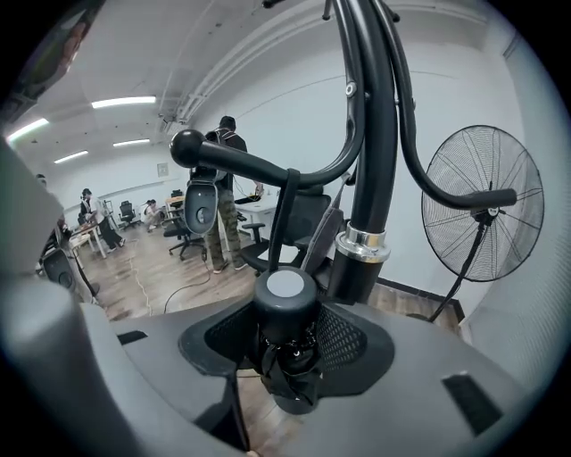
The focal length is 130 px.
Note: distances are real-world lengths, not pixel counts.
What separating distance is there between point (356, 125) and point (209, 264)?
2034mm

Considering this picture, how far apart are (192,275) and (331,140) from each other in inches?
87.38

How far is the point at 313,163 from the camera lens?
1344mm

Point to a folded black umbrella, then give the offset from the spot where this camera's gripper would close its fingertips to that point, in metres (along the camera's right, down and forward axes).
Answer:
[287, 309], offset (0.008, -0.006, -0.035)

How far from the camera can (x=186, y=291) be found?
3.951ft

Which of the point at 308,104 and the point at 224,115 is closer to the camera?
the point at 308,104

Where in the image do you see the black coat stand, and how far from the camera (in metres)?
(375, 178), 0.091 metres

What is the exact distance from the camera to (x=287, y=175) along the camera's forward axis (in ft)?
0.239

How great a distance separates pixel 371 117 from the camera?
7.4 cm

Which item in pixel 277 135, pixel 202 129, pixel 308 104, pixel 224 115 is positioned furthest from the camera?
pixel 202 129

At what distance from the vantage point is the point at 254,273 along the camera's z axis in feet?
5.098

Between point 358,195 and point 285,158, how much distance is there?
165.8 centimetres

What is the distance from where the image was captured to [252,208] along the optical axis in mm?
1387

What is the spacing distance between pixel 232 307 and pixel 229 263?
1.857m

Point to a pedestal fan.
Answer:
(492,239)

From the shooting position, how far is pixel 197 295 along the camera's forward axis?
3.839ft

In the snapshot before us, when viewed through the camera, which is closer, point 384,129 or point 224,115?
point 384,129

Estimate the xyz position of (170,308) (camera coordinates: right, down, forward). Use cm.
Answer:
(-114.1, 78.3, 96.8)

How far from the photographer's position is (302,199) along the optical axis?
141.4 centimetres

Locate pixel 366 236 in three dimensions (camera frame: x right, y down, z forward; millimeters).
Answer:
(69, 6, 105)
